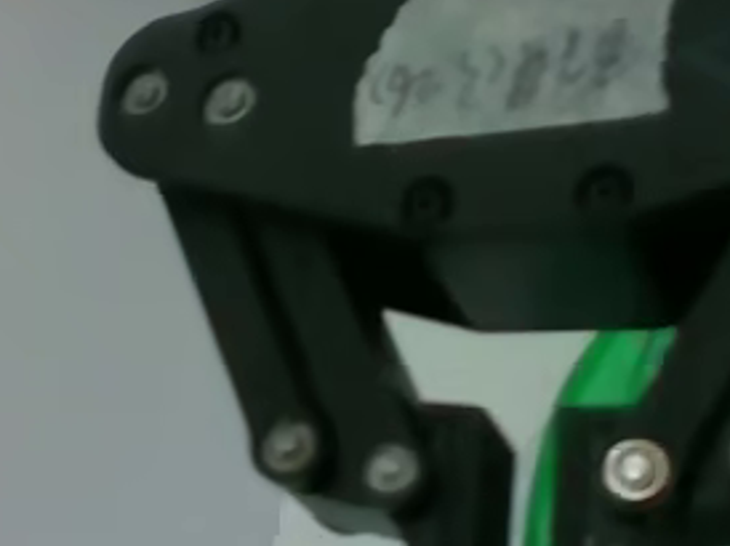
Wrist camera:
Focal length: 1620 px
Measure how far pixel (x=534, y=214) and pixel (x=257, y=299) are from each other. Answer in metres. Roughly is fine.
0.03
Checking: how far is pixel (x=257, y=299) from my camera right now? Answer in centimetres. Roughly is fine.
16
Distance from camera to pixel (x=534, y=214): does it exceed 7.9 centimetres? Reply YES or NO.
YES
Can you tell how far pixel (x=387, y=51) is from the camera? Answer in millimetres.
156
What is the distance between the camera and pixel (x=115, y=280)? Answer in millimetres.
661
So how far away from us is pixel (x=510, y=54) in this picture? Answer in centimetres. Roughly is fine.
15
